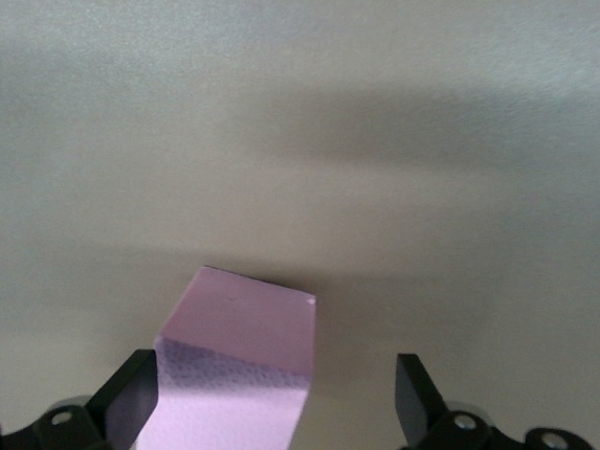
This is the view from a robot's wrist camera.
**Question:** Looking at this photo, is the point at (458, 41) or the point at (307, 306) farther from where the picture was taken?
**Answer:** point at (307, 306)

